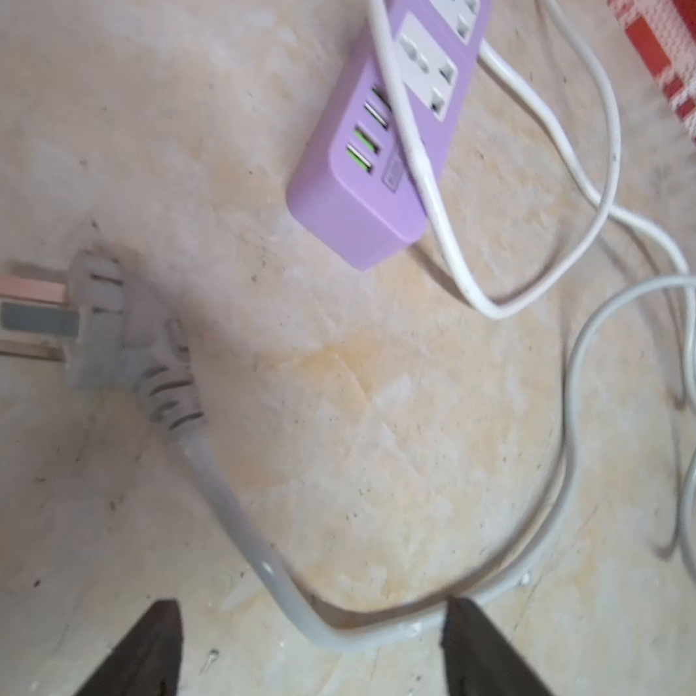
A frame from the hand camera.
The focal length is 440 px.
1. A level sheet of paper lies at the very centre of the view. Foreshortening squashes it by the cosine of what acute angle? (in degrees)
38
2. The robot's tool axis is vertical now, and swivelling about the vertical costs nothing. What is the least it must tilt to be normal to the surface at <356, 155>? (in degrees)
2
